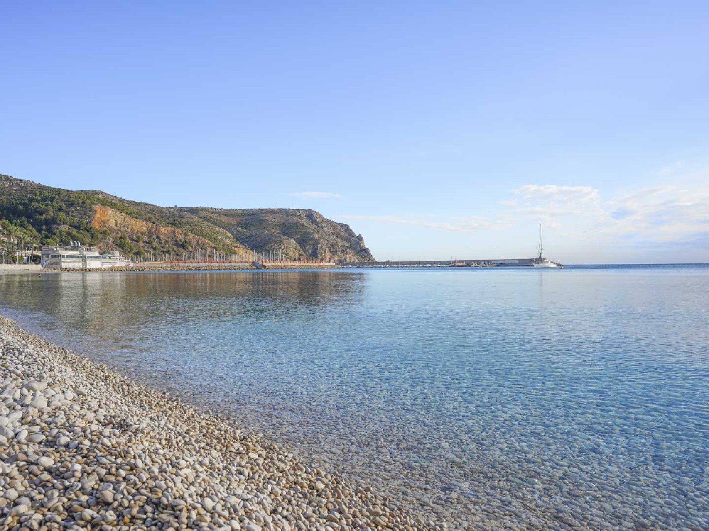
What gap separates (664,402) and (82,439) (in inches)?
536

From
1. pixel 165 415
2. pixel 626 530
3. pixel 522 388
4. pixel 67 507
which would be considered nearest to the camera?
pixel 67 507

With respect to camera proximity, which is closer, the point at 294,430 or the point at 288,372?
the point at 294,430

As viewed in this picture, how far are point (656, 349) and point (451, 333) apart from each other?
8.94 meters

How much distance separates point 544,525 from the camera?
6377 mm

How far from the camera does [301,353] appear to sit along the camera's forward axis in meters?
18.1

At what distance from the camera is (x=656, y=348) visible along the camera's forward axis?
19199mm

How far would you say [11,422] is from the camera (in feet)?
21.1

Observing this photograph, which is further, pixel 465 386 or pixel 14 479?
pixel 465 386

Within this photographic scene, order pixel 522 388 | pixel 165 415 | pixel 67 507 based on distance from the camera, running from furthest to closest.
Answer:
pixel 522 388 > pixel 165 415 > pixel 67 507

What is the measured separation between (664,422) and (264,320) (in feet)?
73.0

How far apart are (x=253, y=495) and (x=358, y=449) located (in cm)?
327

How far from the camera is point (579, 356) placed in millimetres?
17820

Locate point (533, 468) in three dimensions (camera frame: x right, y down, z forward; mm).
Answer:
(3319, 3779, 8081)

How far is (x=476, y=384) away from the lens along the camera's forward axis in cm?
1350

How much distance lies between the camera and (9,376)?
9.74 meters

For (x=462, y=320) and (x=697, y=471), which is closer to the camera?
(x=697, y=471)

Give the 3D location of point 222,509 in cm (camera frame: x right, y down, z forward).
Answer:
(-156, 289, 509)

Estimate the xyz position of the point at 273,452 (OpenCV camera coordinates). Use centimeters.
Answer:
(-156, 360, 829)

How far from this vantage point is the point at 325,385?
43.7ft

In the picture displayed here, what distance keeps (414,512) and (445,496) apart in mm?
790

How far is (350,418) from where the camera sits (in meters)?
10.5

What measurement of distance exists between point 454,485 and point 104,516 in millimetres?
5334
